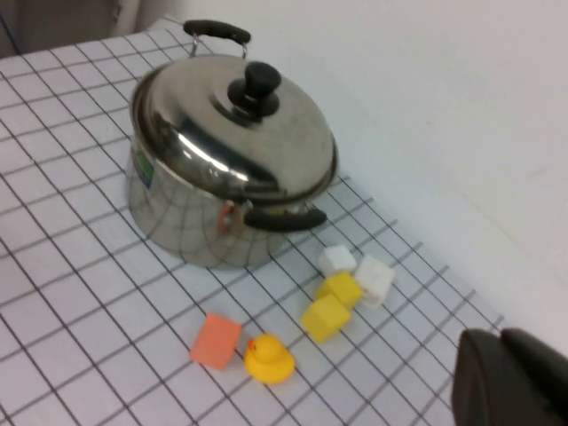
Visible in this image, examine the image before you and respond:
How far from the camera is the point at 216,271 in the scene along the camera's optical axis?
0.620m

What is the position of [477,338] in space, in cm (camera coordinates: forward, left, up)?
(10.9, -3.9, -2.3)

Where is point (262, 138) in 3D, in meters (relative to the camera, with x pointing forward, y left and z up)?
(0.532, 0.020, 0.086)

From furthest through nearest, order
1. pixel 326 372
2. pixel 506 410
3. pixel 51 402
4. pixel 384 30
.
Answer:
1. pixel 384 30
2. pixel 326 372
3. pixel 51 402
4. pixel 506 410

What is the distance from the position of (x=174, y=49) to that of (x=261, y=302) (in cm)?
44.9

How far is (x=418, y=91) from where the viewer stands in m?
0.689

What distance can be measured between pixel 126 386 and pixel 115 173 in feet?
0.871

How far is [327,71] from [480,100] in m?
0.226

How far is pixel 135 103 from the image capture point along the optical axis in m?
0.547

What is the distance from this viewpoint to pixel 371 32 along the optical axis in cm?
70.7

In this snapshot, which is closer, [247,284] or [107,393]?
[107,393]

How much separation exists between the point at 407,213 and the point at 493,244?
0.124 m

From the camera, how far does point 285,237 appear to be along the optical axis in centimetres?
63.4

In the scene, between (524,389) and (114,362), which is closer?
(524,389)

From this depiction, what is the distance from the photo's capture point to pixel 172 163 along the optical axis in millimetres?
511

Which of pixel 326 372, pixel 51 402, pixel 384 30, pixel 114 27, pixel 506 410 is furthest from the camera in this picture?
pixel 114 27

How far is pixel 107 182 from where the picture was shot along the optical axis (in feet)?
2.096

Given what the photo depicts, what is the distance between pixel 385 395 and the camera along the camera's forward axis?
597 mm

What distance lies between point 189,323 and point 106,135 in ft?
0.905

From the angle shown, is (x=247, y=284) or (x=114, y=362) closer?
(x=114, y=362)

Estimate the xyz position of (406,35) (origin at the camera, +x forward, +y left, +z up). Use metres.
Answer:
(0.673, -0.154, 0.235)

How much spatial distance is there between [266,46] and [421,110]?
278mm

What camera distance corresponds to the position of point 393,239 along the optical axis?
2.501 ft
